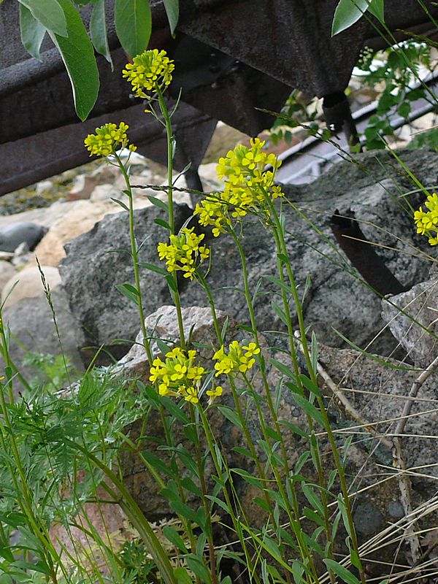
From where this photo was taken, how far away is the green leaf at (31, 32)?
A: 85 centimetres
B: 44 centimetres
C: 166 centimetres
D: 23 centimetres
A

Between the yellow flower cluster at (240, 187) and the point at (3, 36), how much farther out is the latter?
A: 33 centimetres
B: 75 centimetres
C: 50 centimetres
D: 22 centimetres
C

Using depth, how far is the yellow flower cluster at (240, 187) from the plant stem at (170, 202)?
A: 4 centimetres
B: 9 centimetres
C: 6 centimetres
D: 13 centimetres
B

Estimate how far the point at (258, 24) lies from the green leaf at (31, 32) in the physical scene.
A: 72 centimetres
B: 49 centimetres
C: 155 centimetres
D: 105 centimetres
B

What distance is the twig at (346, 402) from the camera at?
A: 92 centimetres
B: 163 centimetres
A

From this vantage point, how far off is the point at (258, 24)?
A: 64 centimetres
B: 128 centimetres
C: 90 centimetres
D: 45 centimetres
B

